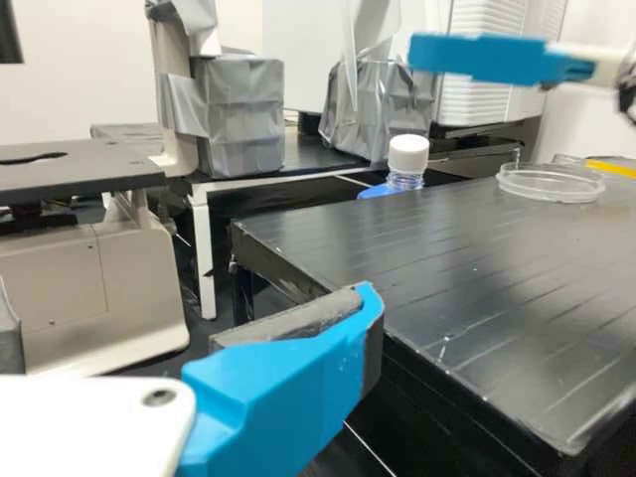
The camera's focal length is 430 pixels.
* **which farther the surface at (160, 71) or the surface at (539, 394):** the surface at (160, 71)
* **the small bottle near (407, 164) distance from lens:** 429 millimetres
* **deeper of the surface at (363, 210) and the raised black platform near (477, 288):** the surface at (363, 210)
